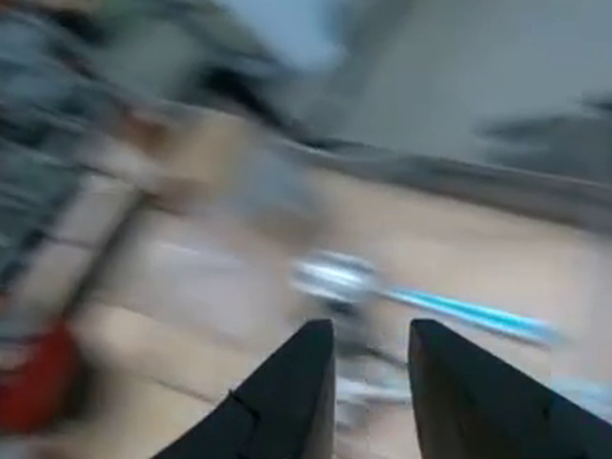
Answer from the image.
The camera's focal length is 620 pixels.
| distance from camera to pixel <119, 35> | 3.58 meters |
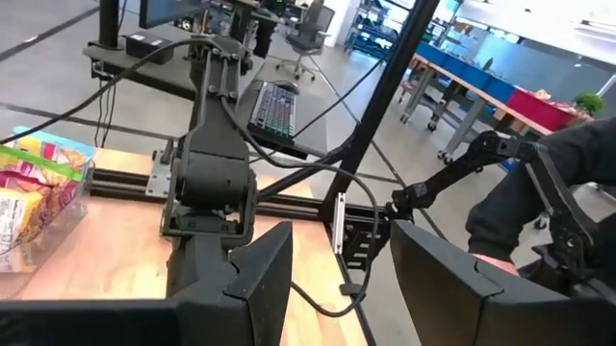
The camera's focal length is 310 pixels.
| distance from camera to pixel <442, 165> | 4.00 meters |
